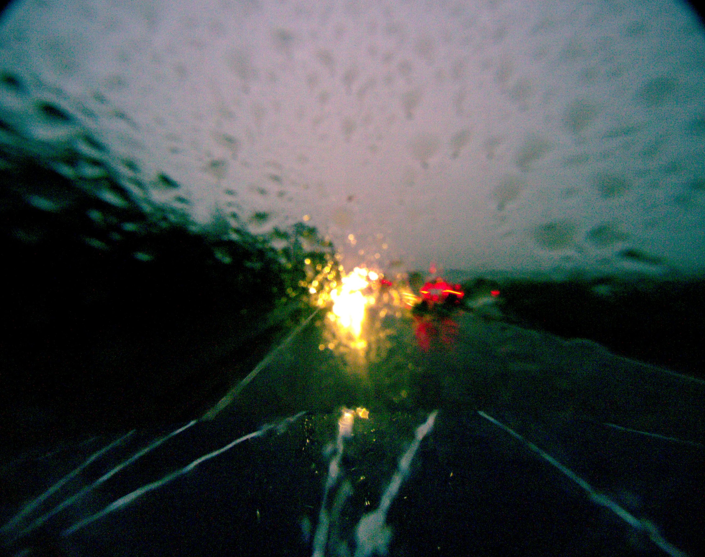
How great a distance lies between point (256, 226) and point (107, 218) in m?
26.1

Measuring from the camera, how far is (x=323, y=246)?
183 ft

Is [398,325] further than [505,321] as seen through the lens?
No

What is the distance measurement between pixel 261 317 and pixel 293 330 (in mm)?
5061

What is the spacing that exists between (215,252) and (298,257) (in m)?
41.5

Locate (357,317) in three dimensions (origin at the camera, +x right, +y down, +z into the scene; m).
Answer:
(0.19, 1.68, 11.20)

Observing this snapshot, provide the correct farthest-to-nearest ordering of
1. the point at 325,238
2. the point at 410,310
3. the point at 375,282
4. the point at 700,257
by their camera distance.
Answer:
the point at 325,238 → the point at 375,282 → the point at 410,310 → the point at 700,257

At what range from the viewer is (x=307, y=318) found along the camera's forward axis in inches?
452

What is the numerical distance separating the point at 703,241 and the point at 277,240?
40974 millimetres

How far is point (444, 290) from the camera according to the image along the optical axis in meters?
9.69

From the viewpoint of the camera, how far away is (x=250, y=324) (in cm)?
1119

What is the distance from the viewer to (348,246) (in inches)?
105

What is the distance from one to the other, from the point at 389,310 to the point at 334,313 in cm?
296

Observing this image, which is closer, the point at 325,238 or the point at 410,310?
the point at 410,310

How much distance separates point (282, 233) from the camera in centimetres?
3983

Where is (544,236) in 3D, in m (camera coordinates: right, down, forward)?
(1.67, -0.36, 2.28)

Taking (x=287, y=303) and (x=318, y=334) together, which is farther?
(x=287, y=303)

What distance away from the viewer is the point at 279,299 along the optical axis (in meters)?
26.0

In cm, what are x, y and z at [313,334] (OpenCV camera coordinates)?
(-124, 171, 788)

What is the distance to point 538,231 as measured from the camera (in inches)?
84.2

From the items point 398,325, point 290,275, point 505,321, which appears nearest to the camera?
point 398,325

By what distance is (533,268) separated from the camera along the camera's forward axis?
92.1 inches

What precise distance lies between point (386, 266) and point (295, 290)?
34207mm
